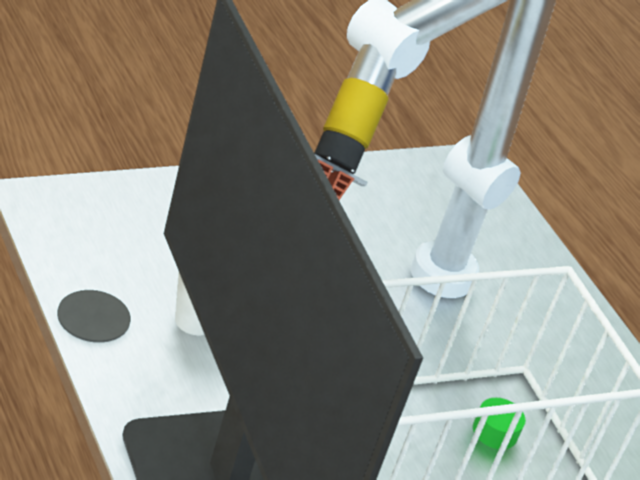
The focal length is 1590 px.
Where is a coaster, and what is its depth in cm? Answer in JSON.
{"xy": [93, 316], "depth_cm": 202.4}
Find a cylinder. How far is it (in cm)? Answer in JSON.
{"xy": [498, 425], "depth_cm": 200.7}
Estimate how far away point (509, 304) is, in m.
2.251
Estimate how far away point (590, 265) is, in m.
3.793
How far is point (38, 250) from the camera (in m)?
2.101
